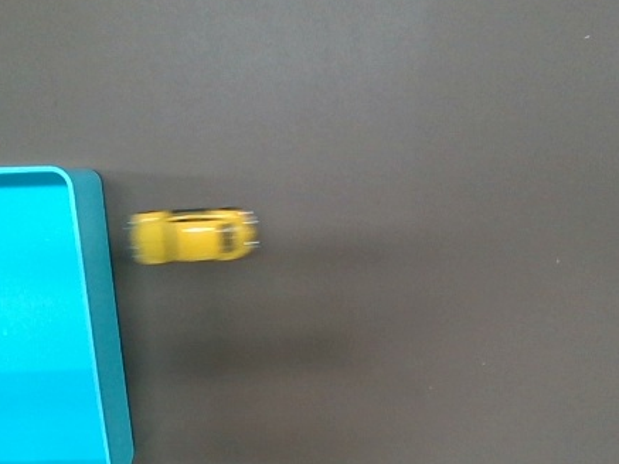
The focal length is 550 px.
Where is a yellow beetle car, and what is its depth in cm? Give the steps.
Pixel: (187, 235)
Opposite edges: (131, 239), (257, 232)
Apparent span = √((257 - 131)² + (239 - 232)²) = 126 px
Actual span ≈ 11.3 cm
Depth = focal length × actual span / apparent span = 550 × 11.3 / 126 = 49.3 cm
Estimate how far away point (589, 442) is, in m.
0.57
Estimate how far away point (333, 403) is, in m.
0.56
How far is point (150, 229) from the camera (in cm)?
47.6
